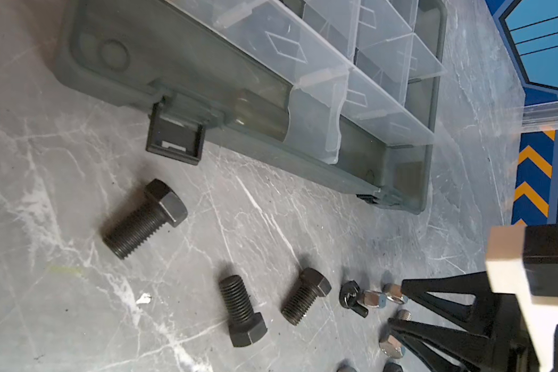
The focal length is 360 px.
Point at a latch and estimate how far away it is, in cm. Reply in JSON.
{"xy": [175, 139], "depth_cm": 17.6}
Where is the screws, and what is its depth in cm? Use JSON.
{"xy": [143, 219], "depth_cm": 18.4}
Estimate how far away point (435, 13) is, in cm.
35.7
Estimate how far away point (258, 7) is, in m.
0.191
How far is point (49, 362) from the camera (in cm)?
17.1
